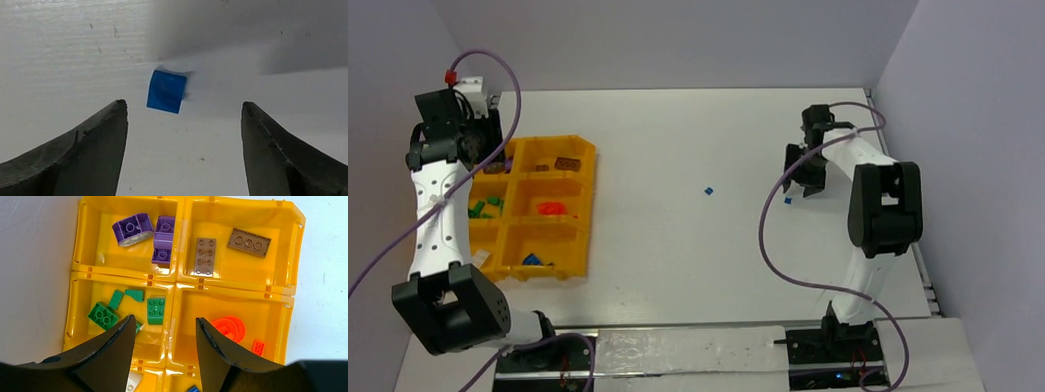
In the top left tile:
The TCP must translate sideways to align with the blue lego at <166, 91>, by 0.8 cm left.
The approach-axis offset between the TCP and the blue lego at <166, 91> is 1.7 cm.
